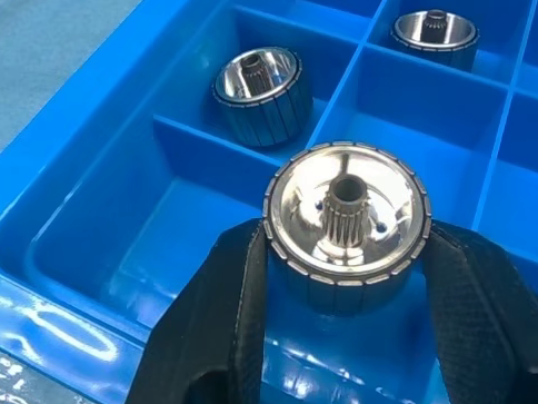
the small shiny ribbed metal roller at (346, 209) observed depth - 9.1 centimetres
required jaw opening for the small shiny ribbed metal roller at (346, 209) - 3.8 centimetres
